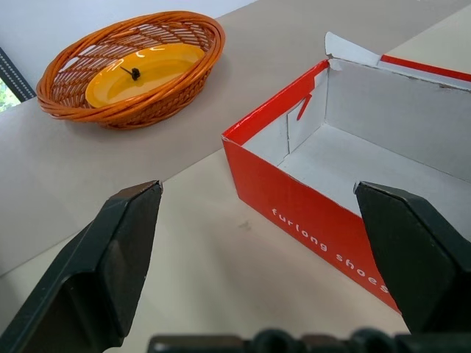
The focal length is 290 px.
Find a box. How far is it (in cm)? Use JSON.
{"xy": [369, 117], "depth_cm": 29.0}
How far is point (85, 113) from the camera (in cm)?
33.4
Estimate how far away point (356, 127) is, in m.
0.31
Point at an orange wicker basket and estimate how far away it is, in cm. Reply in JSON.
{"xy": [61, 87], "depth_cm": 41.8}
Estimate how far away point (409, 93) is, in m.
0.25
